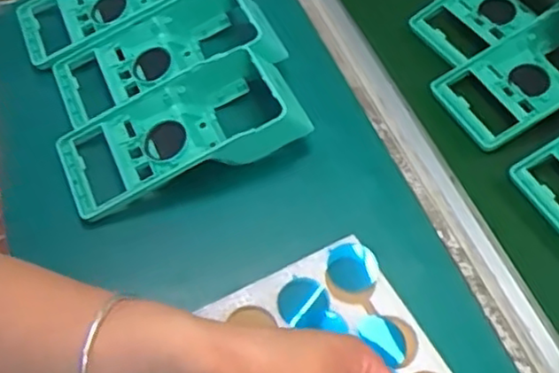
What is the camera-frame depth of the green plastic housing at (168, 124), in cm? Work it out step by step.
Edges: (70, 192), (286, 84)
Actual span parallel to the image plane ≈ 18.7 cm
Span in pixels = sqrt((286 - 70)^2 + (192 - 84)^2) = 241 px
Focal length ≈ 660 px
Distance = focal length * actual span / span in pixels = 660 * 18.7 / 241 = 51.2 cm
